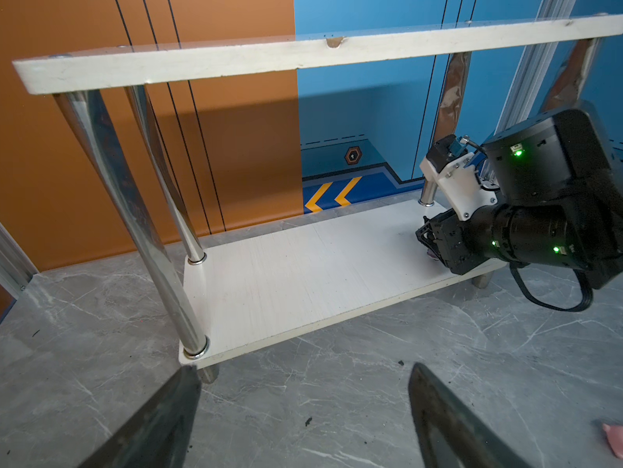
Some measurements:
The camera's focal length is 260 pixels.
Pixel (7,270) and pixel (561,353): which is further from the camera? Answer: Pixel (7,270).
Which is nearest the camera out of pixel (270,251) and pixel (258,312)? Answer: Pixel (258,312).
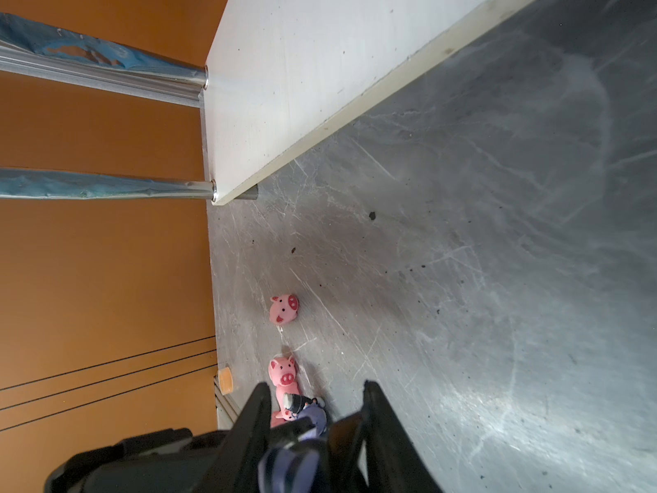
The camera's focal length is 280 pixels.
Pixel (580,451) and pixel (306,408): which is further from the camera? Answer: Pixel (306,408).
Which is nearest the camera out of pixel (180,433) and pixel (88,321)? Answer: Pixel (180,433).
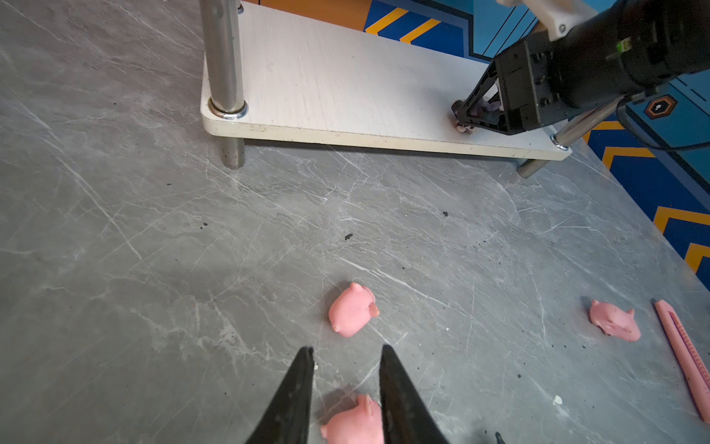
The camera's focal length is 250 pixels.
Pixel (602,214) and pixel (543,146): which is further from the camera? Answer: Pixel (602,214).
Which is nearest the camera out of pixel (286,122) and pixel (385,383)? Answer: Pixel (385,383).
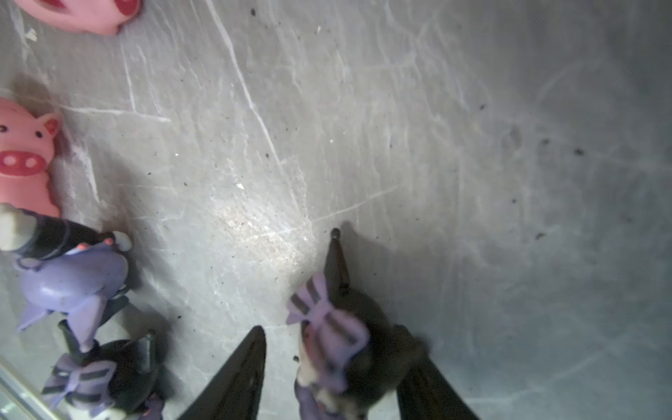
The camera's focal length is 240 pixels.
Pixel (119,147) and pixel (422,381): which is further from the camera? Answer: Pixel (119,147).
